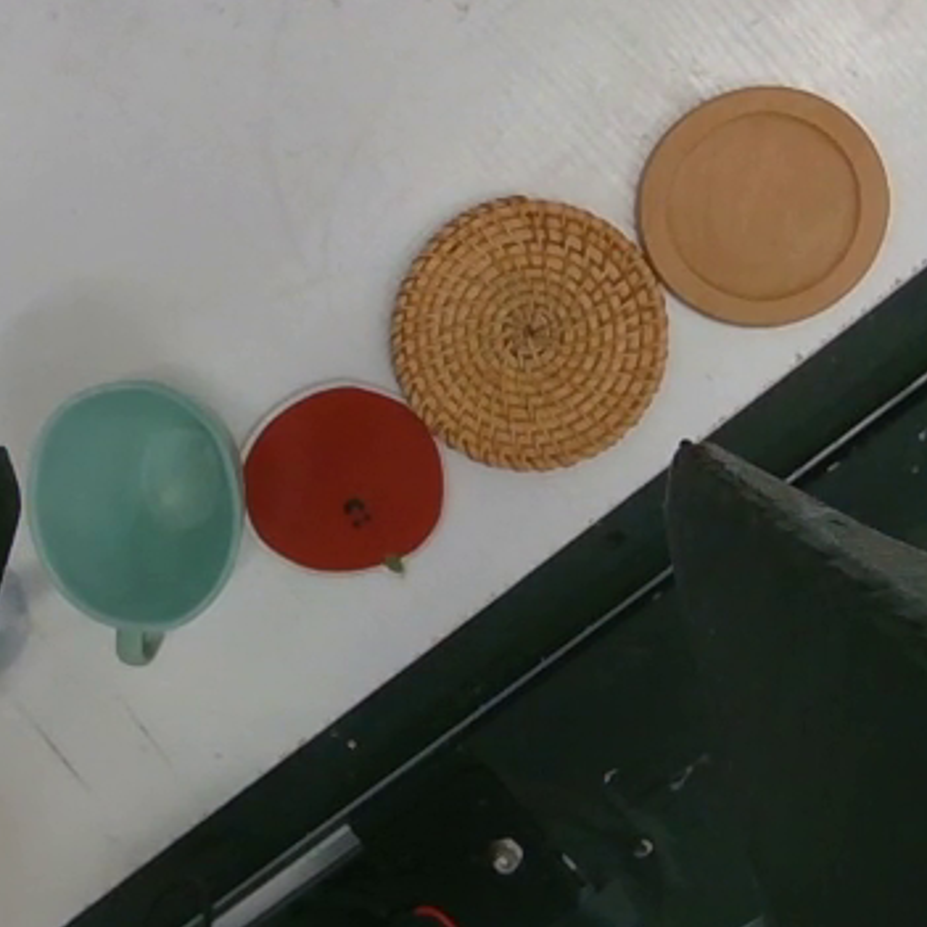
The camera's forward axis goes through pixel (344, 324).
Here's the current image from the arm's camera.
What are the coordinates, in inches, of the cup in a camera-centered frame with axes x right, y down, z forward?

[-3.4, 2.4, 19.1]

